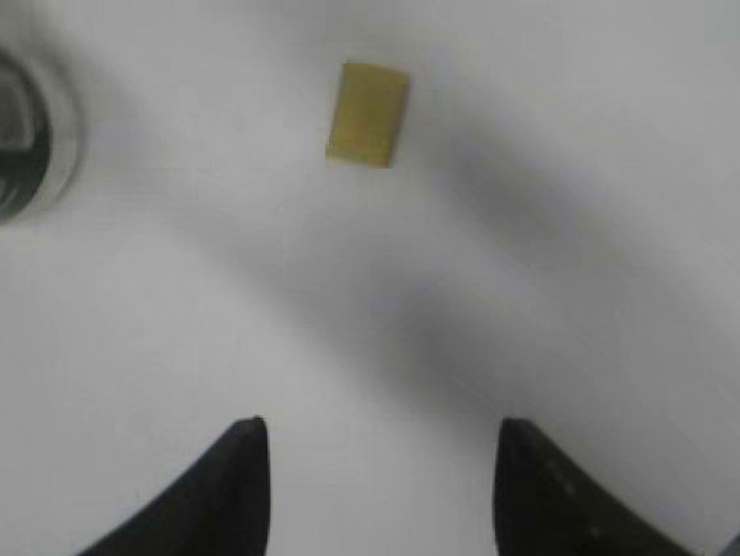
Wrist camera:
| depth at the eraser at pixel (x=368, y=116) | 21.8 cm |
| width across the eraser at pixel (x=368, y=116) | 2.4 cm |
